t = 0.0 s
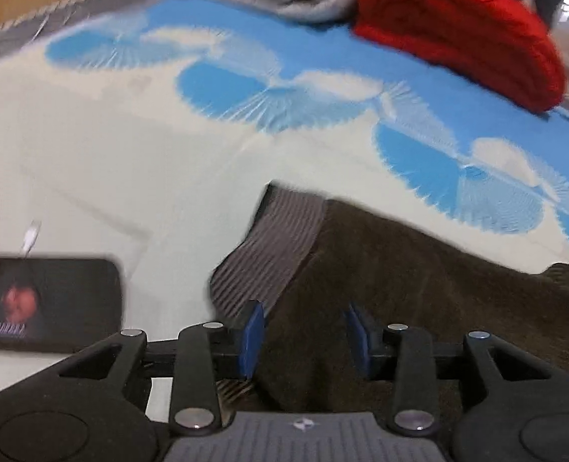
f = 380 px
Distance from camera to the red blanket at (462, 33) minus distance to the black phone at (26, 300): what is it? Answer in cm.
49.8
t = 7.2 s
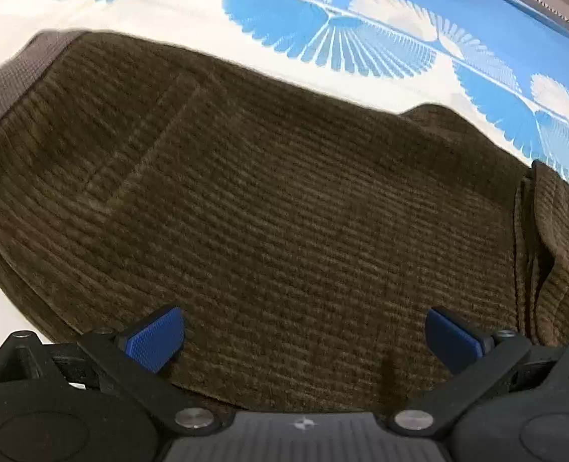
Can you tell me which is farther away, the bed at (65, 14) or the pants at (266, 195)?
bed
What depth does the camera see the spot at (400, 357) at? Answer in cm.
18.9
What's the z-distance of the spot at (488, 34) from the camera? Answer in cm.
53.6
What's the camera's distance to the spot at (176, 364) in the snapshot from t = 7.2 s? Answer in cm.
15.7
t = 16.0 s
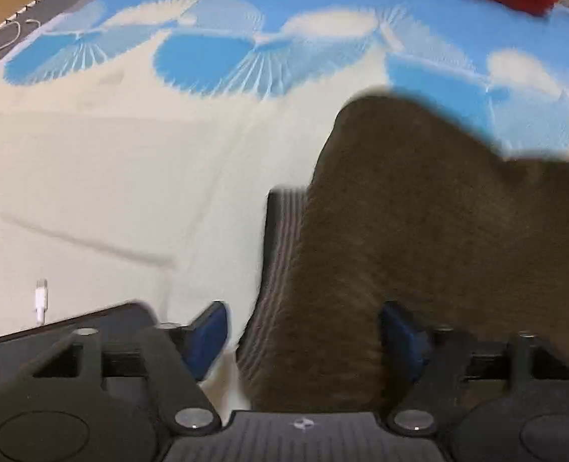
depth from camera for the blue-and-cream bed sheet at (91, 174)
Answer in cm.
29.2
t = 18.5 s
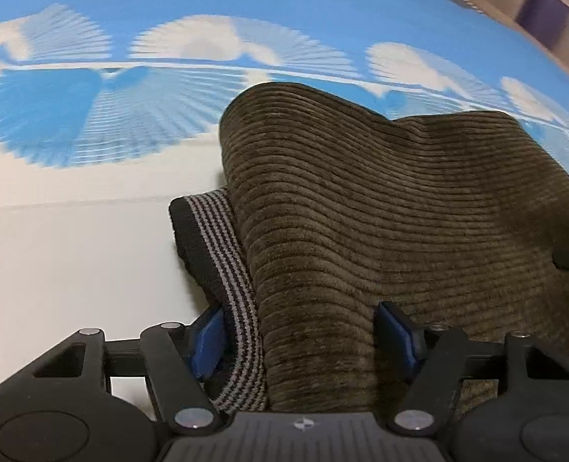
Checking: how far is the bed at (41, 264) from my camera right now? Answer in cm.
19.5
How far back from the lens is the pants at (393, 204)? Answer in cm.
19.1
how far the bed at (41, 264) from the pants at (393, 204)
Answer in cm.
21.0
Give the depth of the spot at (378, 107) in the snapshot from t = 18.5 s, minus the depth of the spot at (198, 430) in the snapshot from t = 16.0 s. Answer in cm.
33.8
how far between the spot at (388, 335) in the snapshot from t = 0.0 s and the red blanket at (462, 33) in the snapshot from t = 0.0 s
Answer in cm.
86.8
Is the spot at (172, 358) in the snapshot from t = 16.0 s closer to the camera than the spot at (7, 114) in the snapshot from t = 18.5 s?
yes
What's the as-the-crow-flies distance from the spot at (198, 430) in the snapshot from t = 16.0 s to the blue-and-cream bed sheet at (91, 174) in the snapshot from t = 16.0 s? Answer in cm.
29.2
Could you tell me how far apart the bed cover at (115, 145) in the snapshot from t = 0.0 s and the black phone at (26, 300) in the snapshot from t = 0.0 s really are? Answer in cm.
19.9
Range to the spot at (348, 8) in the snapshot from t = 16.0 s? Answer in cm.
52.0
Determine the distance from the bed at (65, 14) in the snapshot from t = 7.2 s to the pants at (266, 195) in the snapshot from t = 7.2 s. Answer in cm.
32.3
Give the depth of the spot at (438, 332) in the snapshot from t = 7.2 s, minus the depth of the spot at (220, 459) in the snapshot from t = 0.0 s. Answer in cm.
7.3
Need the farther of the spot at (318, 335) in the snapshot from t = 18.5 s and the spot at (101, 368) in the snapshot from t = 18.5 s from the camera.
spot at (318, 335) in the snapshot from t = 18.5 s
